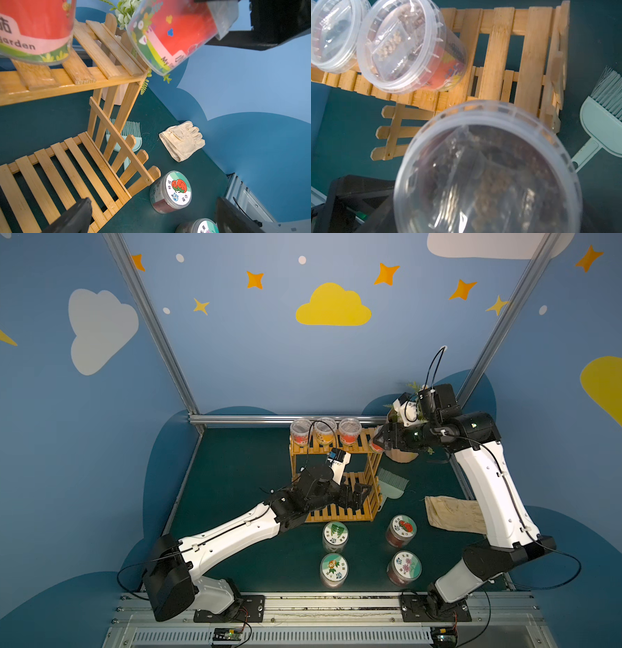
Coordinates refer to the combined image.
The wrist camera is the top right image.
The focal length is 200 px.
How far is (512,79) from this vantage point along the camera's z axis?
0.175 meters

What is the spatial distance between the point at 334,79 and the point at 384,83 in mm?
177

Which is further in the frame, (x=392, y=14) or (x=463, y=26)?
(x=463, y=26)

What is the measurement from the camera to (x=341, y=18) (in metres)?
0.173

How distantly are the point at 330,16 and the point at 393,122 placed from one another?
0.243 meters

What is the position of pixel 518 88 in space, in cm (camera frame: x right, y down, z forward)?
(4.4, -2.3, 16.7)

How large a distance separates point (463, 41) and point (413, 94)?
73mm

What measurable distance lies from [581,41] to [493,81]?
32.3 cm

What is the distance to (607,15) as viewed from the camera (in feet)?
1.213

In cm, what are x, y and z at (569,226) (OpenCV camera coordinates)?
(3.5, 3.4, 7.2)

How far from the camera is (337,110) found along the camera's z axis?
0.700 m

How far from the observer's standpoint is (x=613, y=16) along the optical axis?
365mm

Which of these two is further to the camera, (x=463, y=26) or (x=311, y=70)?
(x=311, y=70)

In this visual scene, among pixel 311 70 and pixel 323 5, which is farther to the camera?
pixel 311 70

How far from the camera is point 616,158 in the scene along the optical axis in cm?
36.3

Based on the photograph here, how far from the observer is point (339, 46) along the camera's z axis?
0.169 meters

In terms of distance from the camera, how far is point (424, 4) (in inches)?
5.02
